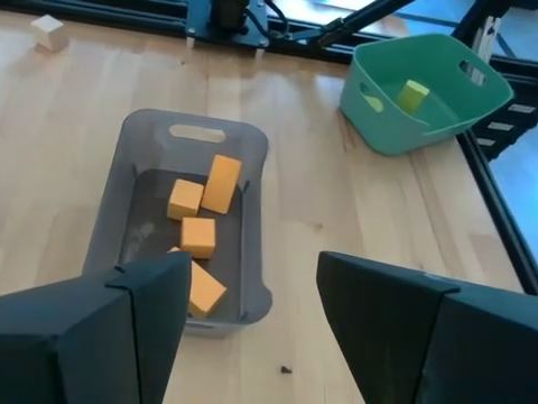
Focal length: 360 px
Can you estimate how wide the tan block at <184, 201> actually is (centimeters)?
2.9 cm

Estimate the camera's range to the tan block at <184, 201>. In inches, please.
14.3 in

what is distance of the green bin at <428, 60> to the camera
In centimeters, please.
57.7 cm

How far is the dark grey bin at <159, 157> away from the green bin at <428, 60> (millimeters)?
471 mm

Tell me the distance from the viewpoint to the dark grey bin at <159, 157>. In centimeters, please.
40.6 cm

